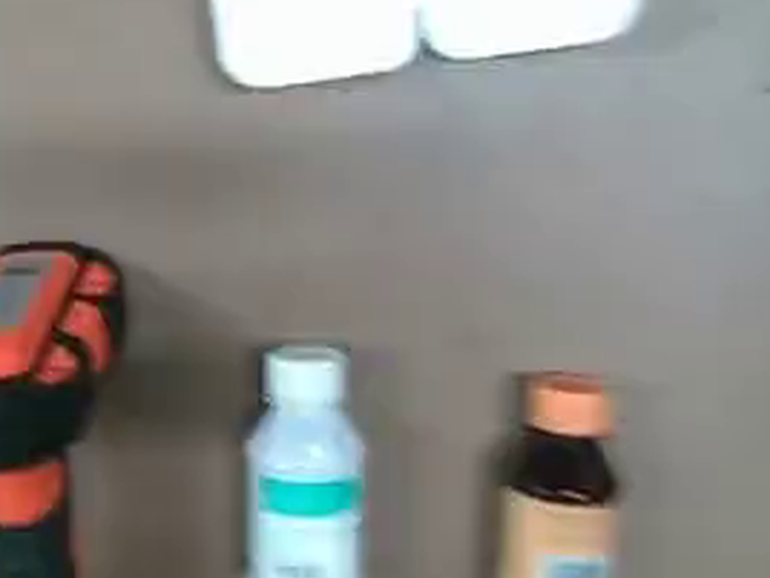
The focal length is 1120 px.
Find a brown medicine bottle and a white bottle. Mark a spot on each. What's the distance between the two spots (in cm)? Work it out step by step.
Brown medicine bottle: pixel (561, 487), depth ≈ 41.5 cm
White bottle: pixel (305, 452), depth ≈ 42.3 cm
Offset in the image plane ≈ 9.6 cm
Depth offset = 42.3 − 41.5 = 0.8 cm
Straight-line distance = √(offset in the image plane² + depth offset²) = √(9.6² + 0.8²) = 9.6 cm
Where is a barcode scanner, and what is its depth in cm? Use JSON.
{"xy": [24, 343], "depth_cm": 39.8}
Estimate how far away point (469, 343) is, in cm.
44.5
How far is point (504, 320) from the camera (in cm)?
44.1
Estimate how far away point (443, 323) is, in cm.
44.5
